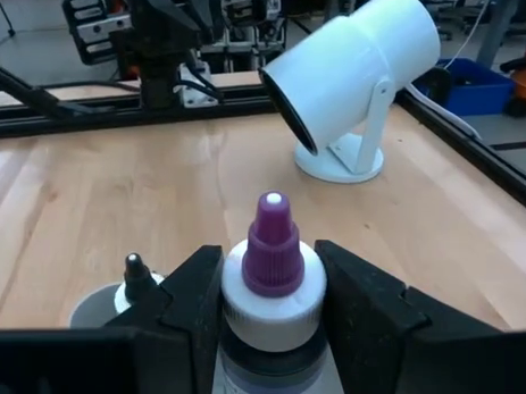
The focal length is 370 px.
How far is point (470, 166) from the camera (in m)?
0.429
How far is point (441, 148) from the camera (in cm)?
46.3
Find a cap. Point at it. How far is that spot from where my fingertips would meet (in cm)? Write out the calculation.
Where the fingertips would meet: pixel (268, 253), depth ≈ 10.9 cm
Cap: pixel (273, 265), depth ≈ 8.1 cm
Forward = object depth - fingertip depth = 8.1 - 10.9 = -2.8 cm
Right of the fingertips ≈ -0.2 cm
Down from the fingertips ≈ -0.2 cm
Distance = sqrt(forward^2 + right^2 + down^2) = sqrt((-2.8)^2 + (-0.2)^2 + (-0.2)^2) = 2.8 cm
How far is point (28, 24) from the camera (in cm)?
397.5
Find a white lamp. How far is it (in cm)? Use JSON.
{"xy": [334, 81], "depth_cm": 33.6}
